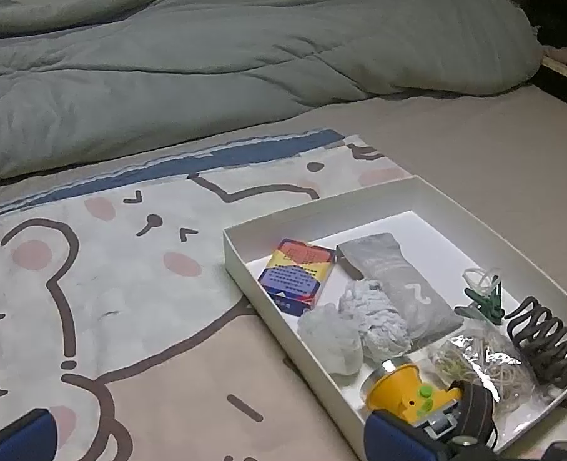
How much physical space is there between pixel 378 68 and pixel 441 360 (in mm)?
725

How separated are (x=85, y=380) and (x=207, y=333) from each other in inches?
4.71

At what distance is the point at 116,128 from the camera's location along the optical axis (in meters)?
0.707

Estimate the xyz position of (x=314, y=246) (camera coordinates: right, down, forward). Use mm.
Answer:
(34, 17, 508)

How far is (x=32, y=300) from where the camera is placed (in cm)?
43.5

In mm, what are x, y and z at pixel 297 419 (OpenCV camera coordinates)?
(14, 148, 348)

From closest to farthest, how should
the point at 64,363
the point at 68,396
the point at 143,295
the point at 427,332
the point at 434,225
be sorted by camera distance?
the point at 68,396 < the point at 64,363 < the point at 427,332 < the point at 143,295 < the point at 434,225

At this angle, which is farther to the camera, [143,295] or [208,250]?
[208,250]

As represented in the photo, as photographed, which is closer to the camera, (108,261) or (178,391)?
(178,391)

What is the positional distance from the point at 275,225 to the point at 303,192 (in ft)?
0.429

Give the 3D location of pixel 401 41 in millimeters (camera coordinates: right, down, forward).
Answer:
(278, -433, 978)

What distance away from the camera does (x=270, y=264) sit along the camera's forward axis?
1.573 feet

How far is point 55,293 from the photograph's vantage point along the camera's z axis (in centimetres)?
44.4

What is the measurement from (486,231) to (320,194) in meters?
0.228

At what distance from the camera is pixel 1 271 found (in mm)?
456

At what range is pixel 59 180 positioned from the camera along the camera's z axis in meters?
0.665

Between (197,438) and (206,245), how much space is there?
0.825 feet

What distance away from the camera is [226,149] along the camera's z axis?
2.359 ft

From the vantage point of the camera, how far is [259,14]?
90.7cm

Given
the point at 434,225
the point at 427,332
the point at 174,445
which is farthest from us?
the point at 434,225

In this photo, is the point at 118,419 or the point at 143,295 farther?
the point at 143,295

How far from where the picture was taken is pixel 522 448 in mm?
329

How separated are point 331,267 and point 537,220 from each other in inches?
15.21
